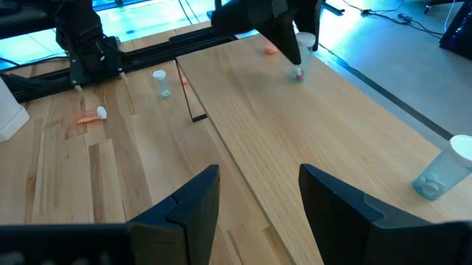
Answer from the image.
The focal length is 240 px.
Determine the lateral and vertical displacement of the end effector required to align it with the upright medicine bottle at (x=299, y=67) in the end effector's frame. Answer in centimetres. right 6.8 and up 2.5
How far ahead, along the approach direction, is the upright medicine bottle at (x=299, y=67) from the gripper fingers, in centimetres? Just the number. 24.3
